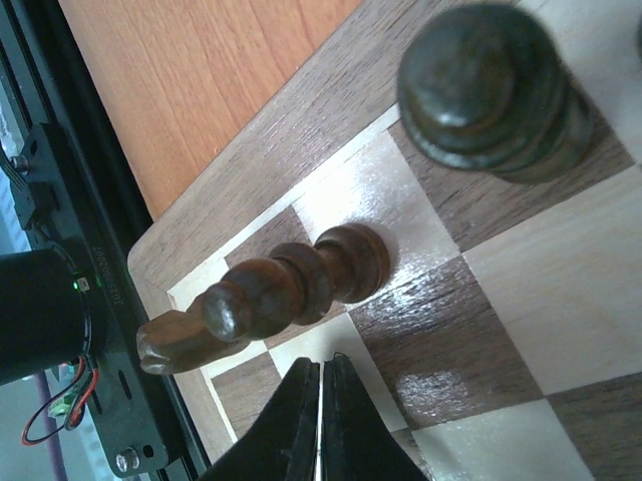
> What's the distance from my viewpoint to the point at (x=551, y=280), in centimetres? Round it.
In this image, the depth of the point at (x=551, y=280) is roughly 7 centimetres.
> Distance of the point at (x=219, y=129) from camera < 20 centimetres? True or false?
true
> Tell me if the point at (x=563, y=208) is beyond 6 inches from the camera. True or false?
false
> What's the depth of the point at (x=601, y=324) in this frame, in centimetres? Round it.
Measured from the camera, the point at (x=601, y=324) is 6 centimetres away.
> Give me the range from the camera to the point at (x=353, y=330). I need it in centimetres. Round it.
In camera coordinates, the point at (x=353, y=330) has a depth of 9 centimetres.
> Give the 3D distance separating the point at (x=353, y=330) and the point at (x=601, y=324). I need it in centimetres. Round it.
The direct distance between the point at (x=353, y=330) and the point at (x=601, y=324) works out to 5 centimetres.
